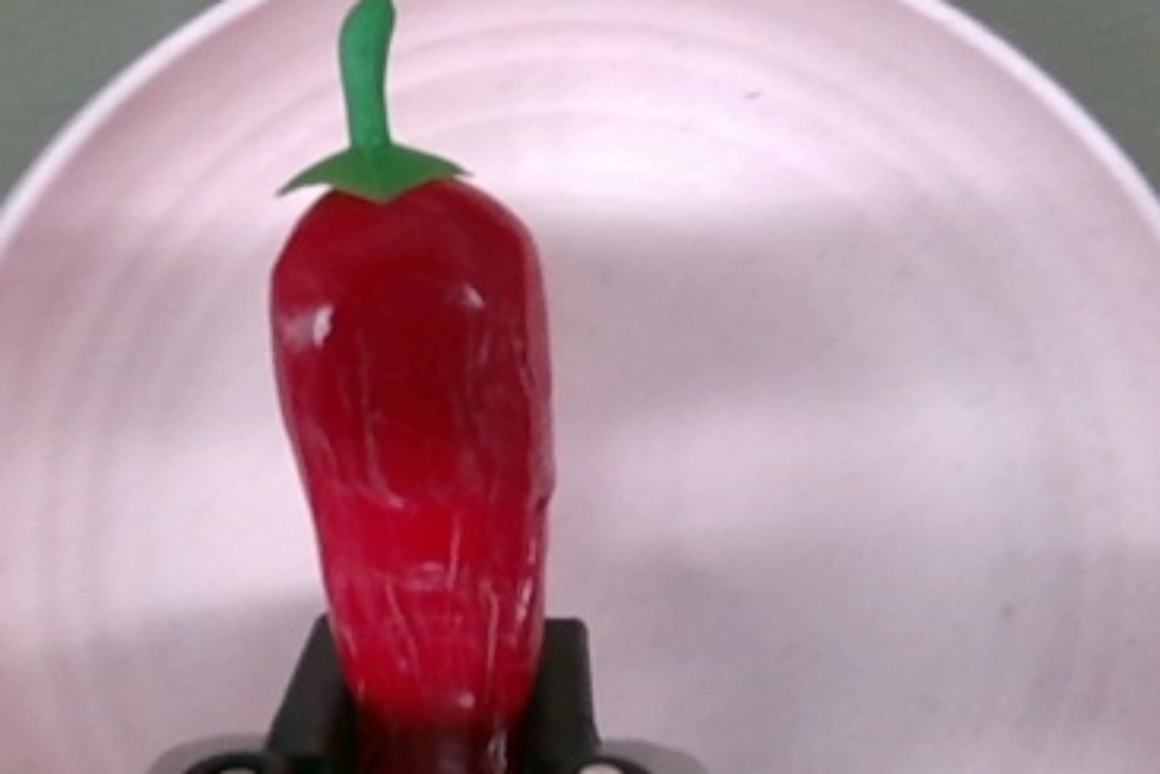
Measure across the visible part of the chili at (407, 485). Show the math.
Actual size: about 2.6 cm
Edge pixels: (305, 490), (552, 480)
Size in the image = sqrt((552 - 305)^2 + (490 - 480)^2) = 247 px
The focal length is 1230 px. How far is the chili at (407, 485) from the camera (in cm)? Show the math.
Depth = focal length * actual size / size in the image = 1230 * 2.6 / 247 = 12.9 cm
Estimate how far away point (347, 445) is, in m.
0.124
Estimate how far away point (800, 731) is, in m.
0.193
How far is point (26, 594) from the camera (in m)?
0.184
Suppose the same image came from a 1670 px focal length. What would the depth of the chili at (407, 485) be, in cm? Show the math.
Depth = focal length * actual size / size in the image = 1670 * 2.6 / 247 = 17.6 cm
